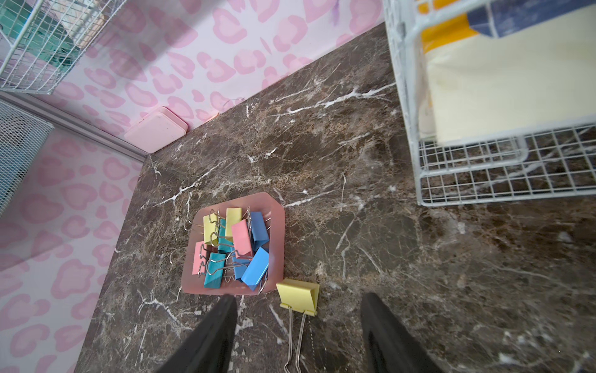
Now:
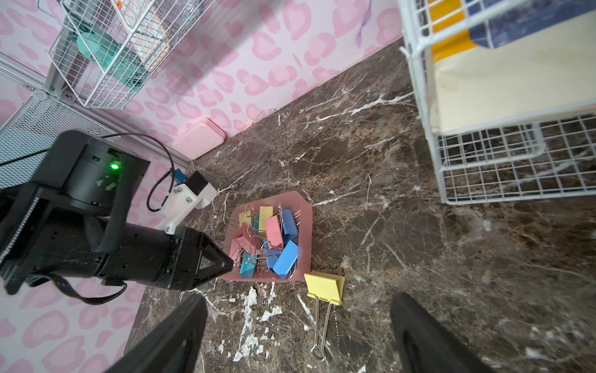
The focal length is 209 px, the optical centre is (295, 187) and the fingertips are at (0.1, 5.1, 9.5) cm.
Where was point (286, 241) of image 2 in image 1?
[256, 248]
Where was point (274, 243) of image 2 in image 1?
[242, 252]
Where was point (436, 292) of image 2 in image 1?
[412, 299]
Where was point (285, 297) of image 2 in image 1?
[256, 307]
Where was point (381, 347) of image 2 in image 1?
[357, 359]
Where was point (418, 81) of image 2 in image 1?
[408, 74]
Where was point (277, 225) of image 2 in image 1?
[245, 230]
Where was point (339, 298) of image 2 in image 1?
[313, 308]
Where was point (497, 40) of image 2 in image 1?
[501, 28]
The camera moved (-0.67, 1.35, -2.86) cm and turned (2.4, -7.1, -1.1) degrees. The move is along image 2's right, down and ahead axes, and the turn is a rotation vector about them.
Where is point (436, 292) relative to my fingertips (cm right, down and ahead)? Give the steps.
In image 1: (412, 299)
Lens distortion: small
Corrected for the turn = (412, 299) rotated by (-2.4, 7.1, 1.1) degrees = (450, 323)
Shift in y = 323 - 292 = 31 px
Pixels from centre = 323 - 187 = 136 px
Depth = (focal length × move down - pixels from centre × move ahead) / shift = (209 × 1.35 - 136 × (-2.86)) / 31 = (282.15 - (-388.96)) / 31 = 671.11 / 31 = 21.6 cm
Right of the camera ≈ 14.6 cm
Down from the camera ≈ 10.2 cm
Offset = (right, down, depth) - fingertips = (14.6, 10.2, 21.6) - (0.1, 5.1, 9.5) = (14.5, 5.1, 12.1) cm
Between the fingers? no
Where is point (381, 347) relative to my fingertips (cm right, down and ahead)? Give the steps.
In image 1: (357, 359)
Lens distortion: small
Corrected for the turn = (357, 359) rotated by (-2.4, 7.1, 1.1) degrees = (386, 384)
Shift in y = 384 - 347 = 37 px
Pixels from centre = 384 - 187 = 197 px
Depth = (focal length × move down - pixels from centre × move ahead) / shift = (209 × 1.35 - 197 × (-2.86)) / 37 = (282.15 - (-563.42)) / 37 = 845.57 / 37 = 22.9 cm
Right of the camera ≈ 9.4 cm
Down from the camera ≈ 16.5 cm
Offset = (right, down, depth) - fingertips = (9.4, 16.5, 22.9) - (0.1, 5.1, 9.5) = (9.3, 11.4, 13.4) cm
Between the fingers? no
